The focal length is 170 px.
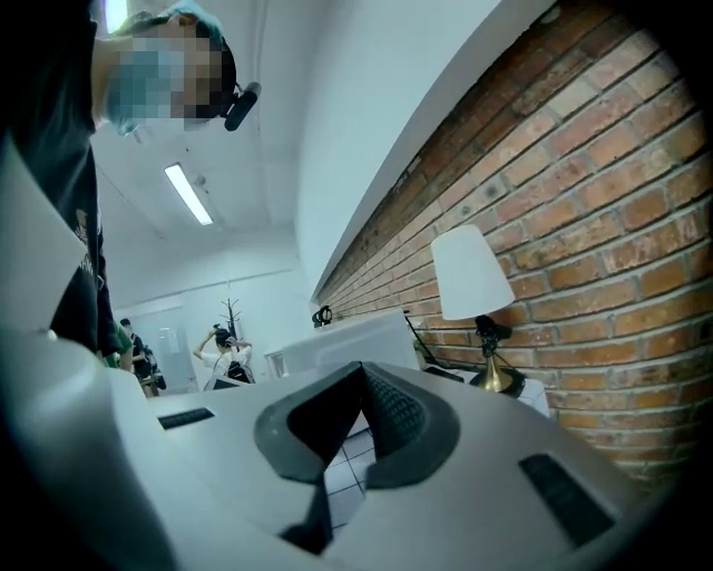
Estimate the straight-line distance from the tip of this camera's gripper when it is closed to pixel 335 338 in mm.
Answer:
256

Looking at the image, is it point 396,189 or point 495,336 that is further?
point 396,189

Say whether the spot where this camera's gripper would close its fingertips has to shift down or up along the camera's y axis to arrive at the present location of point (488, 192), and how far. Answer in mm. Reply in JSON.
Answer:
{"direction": "up", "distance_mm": 267}

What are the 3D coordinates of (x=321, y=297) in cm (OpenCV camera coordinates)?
(-61.7, 27.0, 266.5)

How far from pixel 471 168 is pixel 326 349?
563mm

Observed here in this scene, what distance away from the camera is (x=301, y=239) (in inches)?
98.59

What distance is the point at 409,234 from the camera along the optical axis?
0.618 m

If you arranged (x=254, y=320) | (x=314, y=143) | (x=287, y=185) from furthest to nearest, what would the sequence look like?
(x=254, y=320) > (x=287, y=185) > (x=314, y=143)

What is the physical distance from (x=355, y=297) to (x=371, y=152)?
0.962 m

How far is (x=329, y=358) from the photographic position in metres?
0.336

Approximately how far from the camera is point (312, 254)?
5.969 ft

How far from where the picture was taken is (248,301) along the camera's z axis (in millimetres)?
2731

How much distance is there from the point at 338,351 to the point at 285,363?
0.112m

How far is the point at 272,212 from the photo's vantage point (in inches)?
108.94

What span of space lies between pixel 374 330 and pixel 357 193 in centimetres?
53.3

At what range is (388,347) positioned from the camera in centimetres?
38.6

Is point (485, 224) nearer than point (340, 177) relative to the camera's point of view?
Yes

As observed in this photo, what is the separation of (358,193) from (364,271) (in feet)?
1.652

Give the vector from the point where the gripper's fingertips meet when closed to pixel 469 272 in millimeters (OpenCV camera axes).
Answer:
(211, -67, 173)

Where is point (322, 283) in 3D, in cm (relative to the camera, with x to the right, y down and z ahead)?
(-43.8, 3.9, 195.6)

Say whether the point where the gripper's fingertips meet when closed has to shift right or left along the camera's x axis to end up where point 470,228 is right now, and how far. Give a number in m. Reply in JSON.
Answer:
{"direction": "right", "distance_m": 0.231}

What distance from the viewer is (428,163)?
452mm

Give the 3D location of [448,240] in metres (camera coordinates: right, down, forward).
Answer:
(0.181, -0.082, 0.314)

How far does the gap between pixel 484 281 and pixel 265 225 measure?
373.2 cm

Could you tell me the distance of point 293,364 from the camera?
0.309m

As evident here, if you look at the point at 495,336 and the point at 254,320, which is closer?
the point at 495,336

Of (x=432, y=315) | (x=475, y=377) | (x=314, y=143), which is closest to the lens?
(x=475, y=377)
